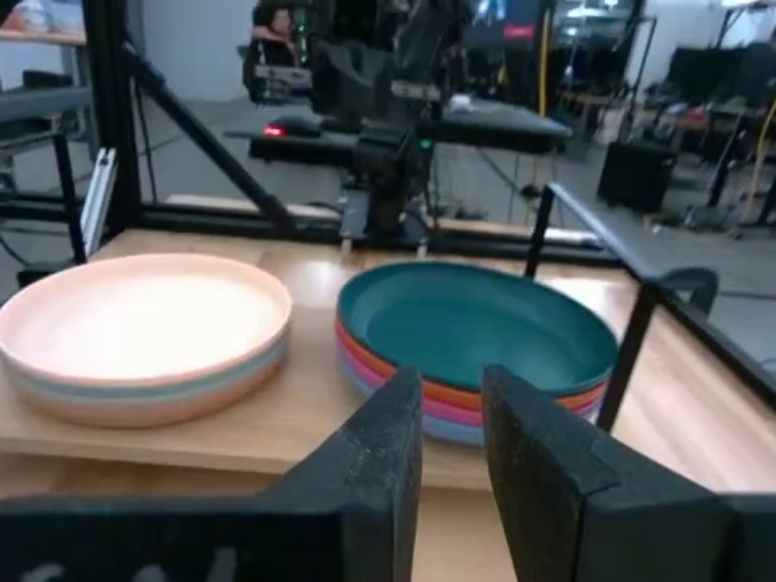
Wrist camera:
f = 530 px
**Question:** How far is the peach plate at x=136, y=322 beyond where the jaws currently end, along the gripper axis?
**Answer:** 26.9 centimeters.

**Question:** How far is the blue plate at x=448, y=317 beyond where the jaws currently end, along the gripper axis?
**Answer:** 29.2 centimeters.

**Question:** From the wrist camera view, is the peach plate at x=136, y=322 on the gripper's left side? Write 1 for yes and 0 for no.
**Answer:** 1

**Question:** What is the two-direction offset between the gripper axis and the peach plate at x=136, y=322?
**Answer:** Left by 21.9 centimeters, down by 10.5 centimeters.

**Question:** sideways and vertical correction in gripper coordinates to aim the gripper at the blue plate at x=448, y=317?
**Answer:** Right by 2.1 centimeters, down by 11.0 centimeters.

